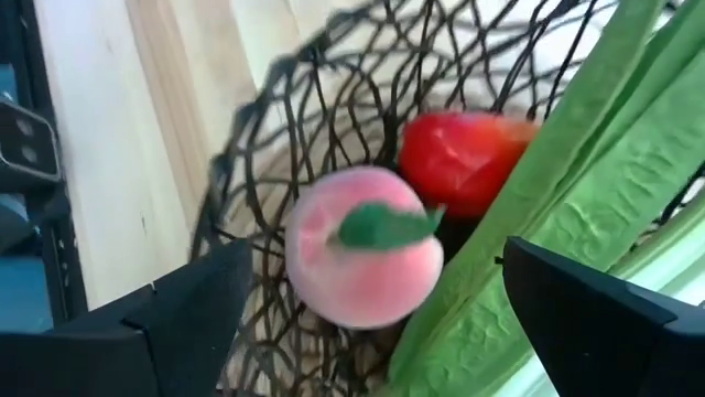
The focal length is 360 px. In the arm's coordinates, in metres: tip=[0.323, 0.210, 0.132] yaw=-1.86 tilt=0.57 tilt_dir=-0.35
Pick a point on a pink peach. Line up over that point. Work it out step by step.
Pink peach: at (364, 259)
Going straight down, the gripper lands at: (372, 265)
Gap right in the picture ≈ -0.004 m
Gap up in the picture ≈ 0.002 m
Picture right, in the arm's axes = (cos(yaw), sin(yaw)) = (cos(-1.86), sin(-1.86)) = (-0.285, -0.958)
Picture up, in the arm's axes = (-sin(yaw), cos(yaw)) = (0.958, -0.285)
Move = gap right · picture right + gap up · picture up = -0.004 · (-0.285, -0.958) + 0.002 · (0.958, -0.285) = (0.003, 0.003) m
Goal = tip + move = (0.323, 0.210) + (0.003, 0.003) = (0.326, 0.213) m
Distance to move = √(0.003² + 0.003²) = 0.004 m
Already lined up (within 0.02 m)? 0.004 < 0.02, so yes
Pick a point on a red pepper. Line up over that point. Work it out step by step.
Red pepper: at (468, 160)
Going straight down, the gripper lands at: (372, 265)
Gap right in the picture ≈ 0.056 m
Gap up in the picture ≈ 0.057 m
Picture right, in the arm's axes = (cos(yaw), sin(yaw)) = (cos(-1.86), sin(-1.86)) = (-0.285, -0.958)
Picture up, in the arm's axes = (-sin(yaw), cos(yaw)) = (0.958, -0.285)
Move = gap right · picture right + gap up · picture up = 0.056 · (-0.285, -0.958) + 0.057 · (0.958, -0.285) = (0.039, -0.070) m
Goal = tip + move = (0.323, 0.210) + (0.039, -0.070) = (0.362, 0.140) m
Distance to move = √(0.039² + (-0.070)²) = 0.080 m
Already lined up (within 0.02 m)? 0.080 ≥ 0.02, so no
